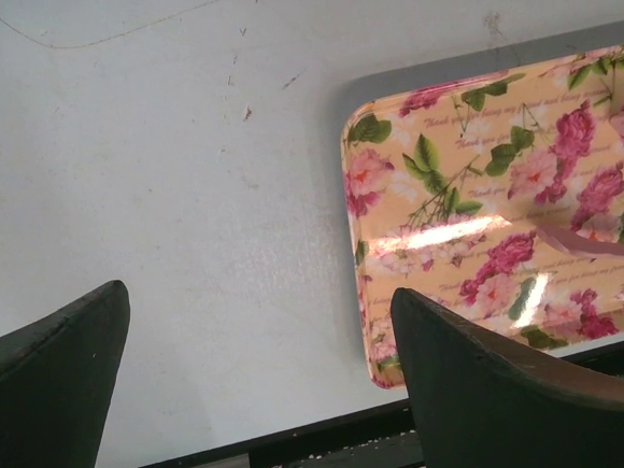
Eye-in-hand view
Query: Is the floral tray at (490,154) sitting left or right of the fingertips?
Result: Right
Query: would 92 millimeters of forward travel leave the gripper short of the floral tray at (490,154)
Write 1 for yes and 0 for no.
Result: 1
